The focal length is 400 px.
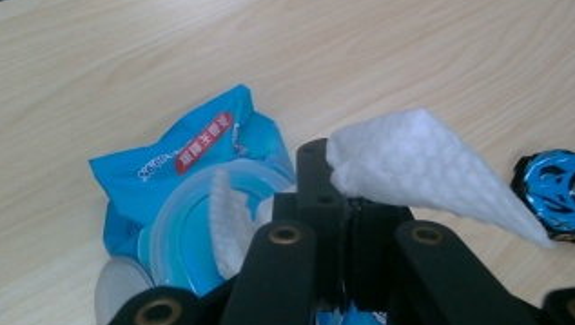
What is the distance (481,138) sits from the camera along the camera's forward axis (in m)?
0.32

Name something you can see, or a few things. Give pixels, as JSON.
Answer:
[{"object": "white wipe", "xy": [418, 162]}]

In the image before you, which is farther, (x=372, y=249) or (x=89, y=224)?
(x=89, y=224)

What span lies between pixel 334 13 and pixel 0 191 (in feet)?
0.96

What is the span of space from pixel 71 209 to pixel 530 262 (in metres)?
0.32

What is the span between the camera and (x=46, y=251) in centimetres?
24.8

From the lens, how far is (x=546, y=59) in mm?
364

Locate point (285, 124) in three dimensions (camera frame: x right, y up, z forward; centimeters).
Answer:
(-0.1, 3.0, 30.3)

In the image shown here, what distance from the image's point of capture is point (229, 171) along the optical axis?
0.637 ft

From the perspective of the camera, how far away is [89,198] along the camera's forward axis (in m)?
0.26

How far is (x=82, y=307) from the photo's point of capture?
23.8 cm

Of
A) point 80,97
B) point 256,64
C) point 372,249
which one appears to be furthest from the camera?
point 256,64

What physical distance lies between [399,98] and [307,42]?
9.3cm

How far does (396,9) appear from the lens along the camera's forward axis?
0.37 metres

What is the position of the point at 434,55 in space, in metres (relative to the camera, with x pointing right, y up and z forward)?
(0.133, 0.097, 0.349)

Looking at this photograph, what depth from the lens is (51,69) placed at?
0.974ft

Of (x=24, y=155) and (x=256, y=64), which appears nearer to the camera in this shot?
(x=24, y=155)

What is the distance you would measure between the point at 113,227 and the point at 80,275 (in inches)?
1.72
